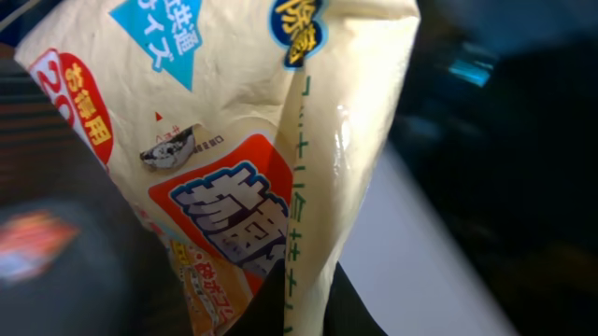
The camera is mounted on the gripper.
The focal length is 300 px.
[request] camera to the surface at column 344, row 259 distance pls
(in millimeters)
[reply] It's 633 millimeters away.
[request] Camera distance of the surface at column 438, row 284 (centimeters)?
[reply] The depth is 56.9 centimeters.
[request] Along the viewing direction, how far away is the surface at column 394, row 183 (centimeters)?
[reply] It's about 55.5 centimeters away.
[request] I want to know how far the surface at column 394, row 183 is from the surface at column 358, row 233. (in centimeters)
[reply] Close to 12.9 centimeters.
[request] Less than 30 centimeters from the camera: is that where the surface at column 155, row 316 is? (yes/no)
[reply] no
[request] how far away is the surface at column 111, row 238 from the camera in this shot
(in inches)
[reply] Estimated at 17.7 inches.
